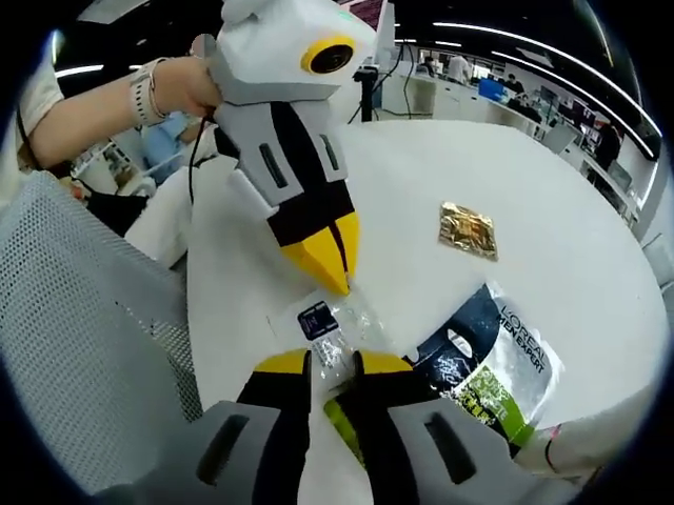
Who's closer to the camera, the surface at (395, 246) or the surface at (235, 142)?
[a] the surface at (395, 246)
[b] the surface at (235, 142)
b
please estimate depth for the surface at (391, 285)
[a] 51.5 cm
[b] 34.7 cm
[c] 15.7 cm
[d] 23.4 cm
c
Please report the distance between the lens and the surface at (413, 251).
[a] 9.9 cm
[b] 5.6 cm
[c] 17.7 cm
c
What's the distance to the surface at (391, 290) from the camera position?
[a] 15.4 cm
[b] 24.2 cm
a
If I'm looking through this camera, how far away is the surface at (415, 279)?
[a] 16.0 cm
[b] 31.6 cm
a
Depth of the surface at (193, 98) from the viewer?
[a] 10.3 cm
[b] 6.2 cm
[c] 3.8 cm
[d] 2.3 cm
a
